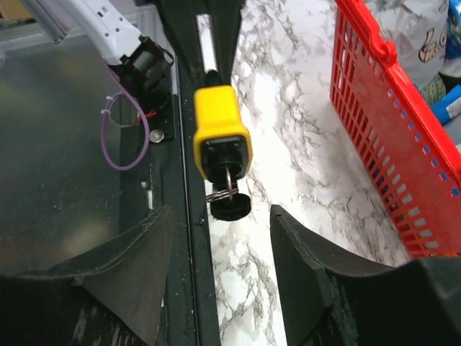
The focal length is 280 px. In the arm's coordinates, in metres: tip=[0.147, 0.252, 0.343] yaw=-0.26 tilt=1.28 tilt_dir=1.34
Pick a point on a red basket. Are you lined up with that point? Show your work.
Red basket: pixel (410, 158)
Where the gripper would land if lowered straight down: (220, 211)
Error right in the image ≈ 0.196 m
Error up in the image ≈ 0.102 m
Image right, in the arm's axes = (cos(yaw), sin(yaw)) = (cos(-0.26), sin(-0.26)) = (0.966, -0.257)
Image up, in the arm's axes = (-sin(yaw), cos(yaw)) = (0.257, 0.966)
Move = error right * image right + error up * image up = 0.196 * (0.966, -0.257) + 0.102 * (0.257, 0.966) = (0.216, 0.048) m
Target = tip + move = (0.147, 0.252) + (0.216, 0.048) = (0.363, 0.300) m
Distance to move = sqrt(0.216^2 + 0.048^2) = 0.221 m
Lined up (within 0.02 m)? 0.221 >= 0.02, so no
